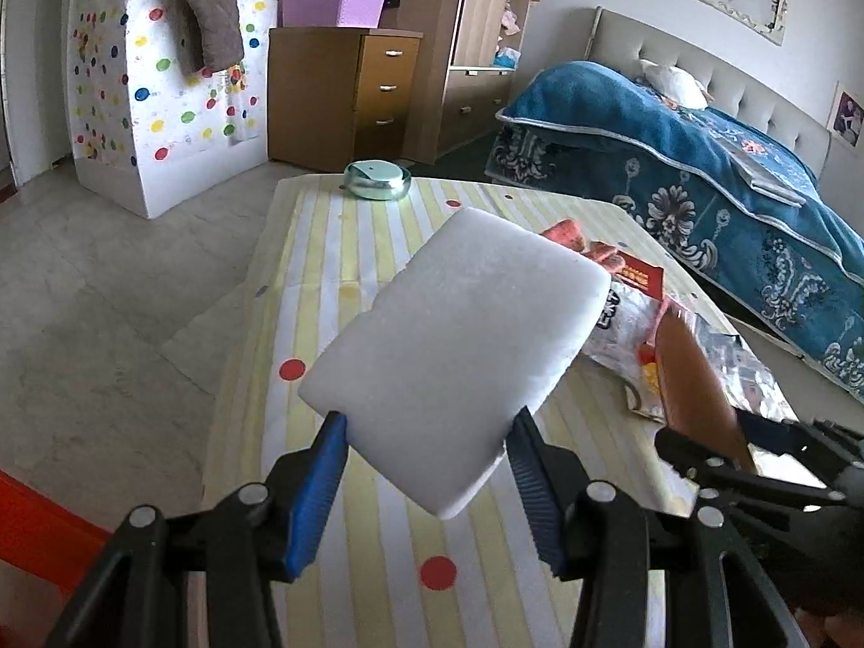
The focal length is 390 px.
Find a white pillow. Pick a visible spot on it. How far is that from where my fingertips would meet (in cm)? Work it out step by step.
Where the fingertips would meet: pixel (425, 427), depth ≈ 13.1 cm
White pillow: pixel (474, 334), depth ≈ 11.3 cm
Forward = object depth - fingertip depth = 11.3 - 13.1 = -1.8 cm
Right of the fingertips ≈ 1.4 cm
Down from the fingertips ≈ -3.2 cm
Straight-line distance = √(forward² + right² + down²) = √((-1.8)² + 1.4² + (-3.2)²) = 3.9 cm
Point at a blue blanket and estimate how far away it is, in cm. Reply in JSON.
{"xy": [585, 132], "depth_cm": 47.9}
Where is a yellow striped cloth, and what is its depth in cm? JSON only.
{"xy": [376, 644], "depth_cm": 10.7}
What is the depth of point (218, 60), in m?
0.815
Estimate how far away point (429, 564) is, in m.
0.135
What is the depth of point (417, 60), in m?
1.280
